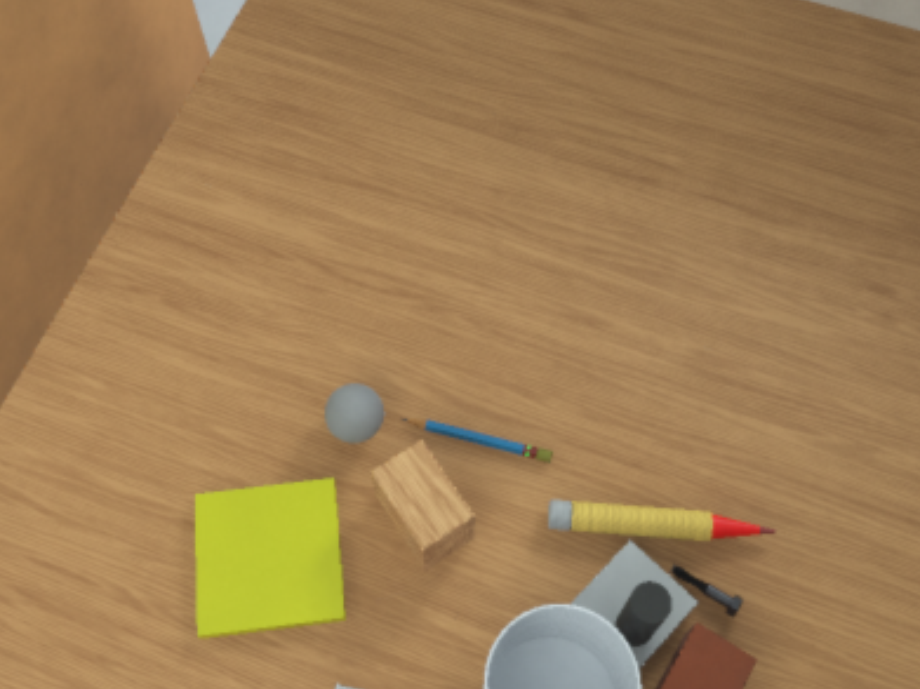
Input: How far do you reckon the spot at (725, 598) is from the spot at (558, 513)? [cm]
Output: Around 12 cm
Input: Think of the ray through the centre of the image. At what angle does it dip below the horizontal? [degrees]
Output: Around 65 degrees
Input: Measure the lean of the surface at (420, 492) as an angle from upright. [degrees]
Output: Around 90 degrees
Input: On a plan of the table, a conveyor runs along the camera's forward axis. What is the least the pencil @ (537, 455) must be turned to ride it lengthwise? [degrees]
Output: Around 75 degrees
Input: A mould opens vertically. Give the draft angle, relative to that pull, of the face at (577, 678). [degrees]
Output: Around 90 degrees
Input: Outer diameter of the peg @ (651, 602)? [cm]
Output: Around 2 cm
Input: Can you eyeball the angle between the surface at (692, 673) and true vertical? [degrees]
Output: Around 90 degrees
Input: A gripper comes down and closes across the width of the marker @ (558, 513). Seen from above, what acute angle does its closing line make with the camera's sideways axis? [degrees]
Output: Around 85 degrees
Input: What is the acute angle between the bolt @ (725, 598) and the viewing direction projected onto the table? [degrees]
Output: Around 57 degrees
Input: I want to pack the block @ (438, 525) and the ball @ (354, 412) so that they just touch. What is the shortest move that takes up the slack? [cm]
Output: Around 3 cm
